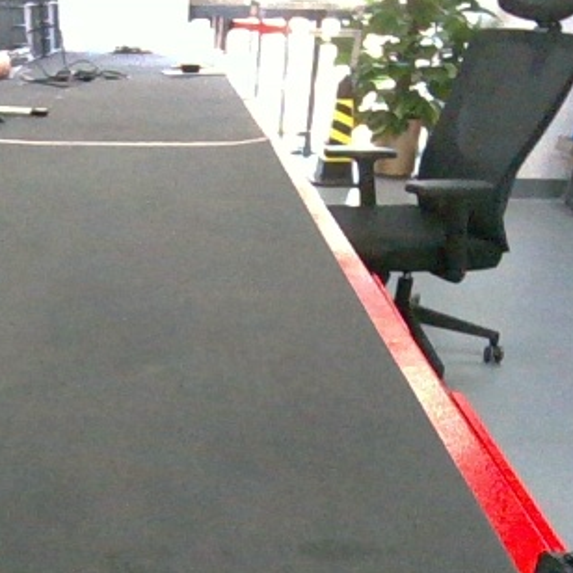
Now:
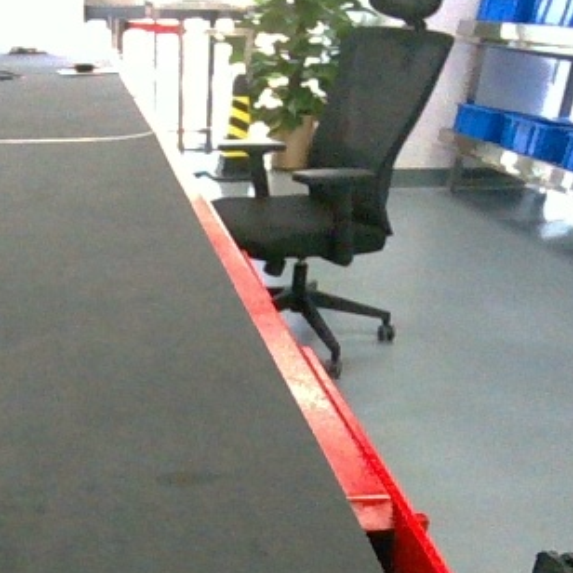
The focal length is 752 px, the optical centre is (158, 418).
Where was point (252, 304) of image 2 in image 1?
[390, 336]
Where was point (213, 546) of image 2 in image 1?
out of view
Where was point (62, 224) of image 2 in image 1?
[176, 236]
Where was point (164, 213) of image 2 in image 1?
[284, 227]
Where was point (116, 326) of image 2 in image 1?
[240, 355]
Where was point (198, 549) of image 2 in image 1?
out of view
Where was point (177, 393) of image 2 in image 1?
[314, 440]
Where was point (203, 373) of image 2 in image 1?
[341, 417]
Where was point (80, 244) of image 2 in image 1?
[197, 259]
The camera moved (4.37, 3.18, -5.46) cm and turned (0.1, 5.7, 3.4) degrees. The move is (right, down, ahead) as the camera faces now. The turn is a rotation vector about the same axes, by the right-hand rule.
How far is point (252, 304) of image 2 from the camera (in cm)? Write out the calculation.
Same point in image 1: (390, 336)
Lens distortion: small
Corrected for the turn = (390, 336) rotated by (-0.1, -5.7, -3.4) degrees = (305, 328)
Shift in x = 305 − 252 = 53 px
Pixels from centre = 305 − 158 = 147 px
Depth = (focal length × move right − pixels from centre × move ahead) ÷ shift = (752 × 4.37 − 147 × (-5.46)) ÷ 53 = (3286.24 − (-802.62)) ÷ 53 = 4088.86 ÷ 53 = 77.1 cm
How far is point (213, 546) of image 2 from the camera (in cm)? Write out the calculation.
Same point in image 1: out of view, so can't triangulate
Depth ≈ 44.2 cm
